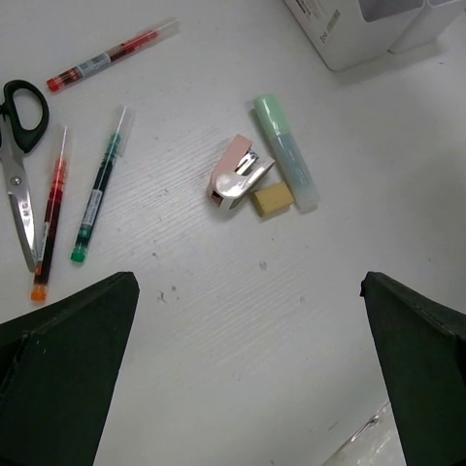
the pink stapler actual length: 2.3 inches
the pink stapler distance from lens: 13.0 inches
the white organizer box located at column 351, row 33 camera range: 14.7 inches
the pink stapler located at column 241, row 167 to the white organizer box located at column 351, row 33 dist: 7.2 inches
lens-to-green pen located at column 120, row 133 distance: 12.9 inches
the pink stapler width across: 1.4 inches
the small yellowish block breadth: 1.0 inches
